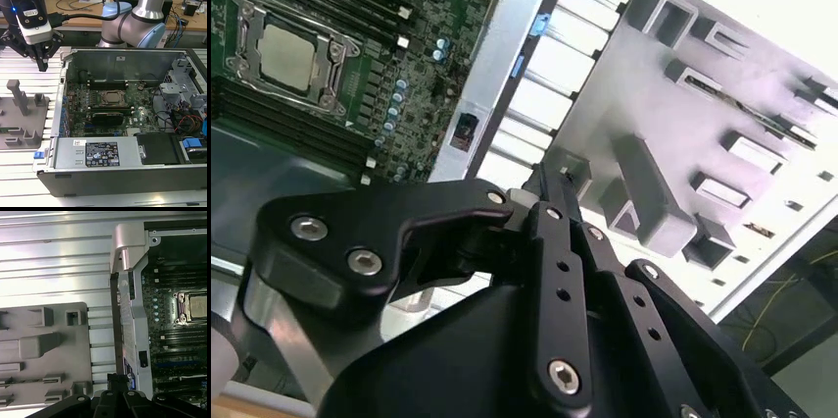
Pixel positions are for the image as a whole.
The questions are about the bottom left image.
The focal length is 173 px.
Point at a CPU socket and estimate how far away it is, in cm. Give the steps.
Position in the image: (198, 306)
Endpoints: (196, 289), (198, 324)
Apparent span = sqrt((198 - 196)^2 + (324 - 289)^2) = 35 px
Physical span ≈ 7.3 cm
Depth = focal length * physical span / apparent span = 173 * 7.3 / 35 = 36.1 cm
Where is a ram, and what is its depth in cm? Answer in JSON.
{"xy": [25, 380], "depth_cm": 35.7}
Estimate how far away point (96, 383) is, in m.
0.369
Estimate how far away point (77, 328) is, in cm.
36.7
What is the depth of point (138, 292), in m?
0.224
